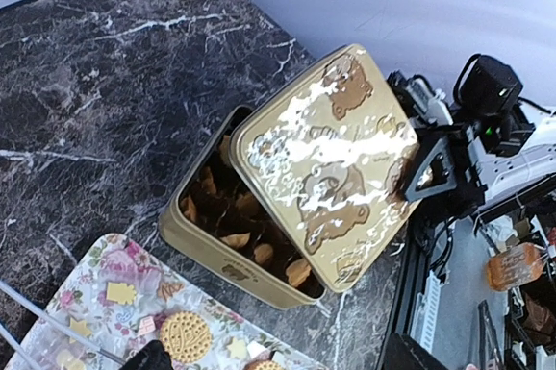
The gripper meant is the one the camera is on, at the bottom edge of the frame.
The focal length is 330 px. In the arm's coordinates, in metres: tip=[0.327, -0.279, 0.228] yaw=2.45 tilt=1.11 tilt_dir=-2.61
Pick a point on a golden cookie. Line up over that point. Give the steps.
Golden cookie: at (186, 336)
Spot straight below the gripper: (137, 359)
Offset right in the picture ≈ 0.039 m
Offset up in the picture ≈ 0.025 m
Picture right, in the arm's axes = (cos(yaw), sin(yaw)) = (cos(2.45), sin(2.45)) = (-0.770, 0.638)
Picture up, in the arm's axes = (-sin(yaw), cos(yaw)) = (-0.638, -0.770)
Move = offset right × picture right + offset up × picture up = 0.039 × (-0.770, 0.638) + 0.025 × (-0.638, -0.770) = (-0.046, 0.006) m
Goal = tip + move = (0.327, -0.279) + (-0.046, 0.006) = (0.281, -0.273) m
Distance to move = √((-0.046)² + 0.006²) = 0.046 m
Lined up already (within 0.02 m)? 0.046 ≥ 0.02, so no
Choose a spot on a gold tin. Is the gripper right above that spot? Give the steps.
Gold tin: at (322, 156)
Spot straight below the gripper: (137, 359)
Offset right in the picture ≈ 0.093 m
Offset up in the picture ≈ 0.163 m
Picture right, in the arm's axes = (cos(yaw), sin(yaw)) = (cos(2.45), sin(2.45)) = (-0.770, 0.638)
Picture up, in the arm's axes = (-sin(yaw), cos(yaw)) = (-0.638, -0.770)
Move = offset right × picture right + offset up × picture up = 0.093 × (-0.770, 0.638) + 0.163 × (-0.638, -0.770) = (-0.176, -0.066) m
Goal = tip + move = (0.327, -0.279) + (-0.176, -0.066) = (0.151, -0.345) m
Distance to move = √((-0.176)² + (-0.066)²) = 0.188 m
Lined up (within 0.02 m)? 0.188 ≥ 0.02, so no
